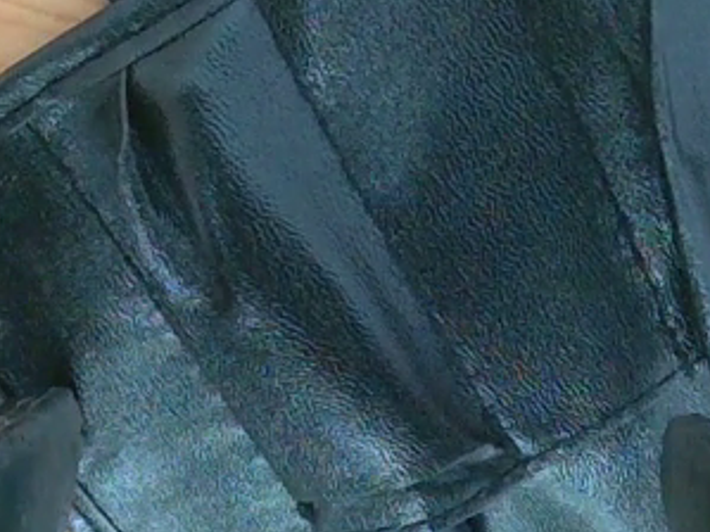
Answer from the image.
Could you estimate how far pixel column 262, row 357 is from the camera, in metres? No need to be exact.
It's about 0.15m away.
From where this photo was taken, how far away is pixel column 642, row 328, in metres? No need to be exact.
The camera is 0.15m from pixel column 642, row 328.
Quick one: depth of pixel column 347, row 355, in metres? No need to be exact.
0.15m.
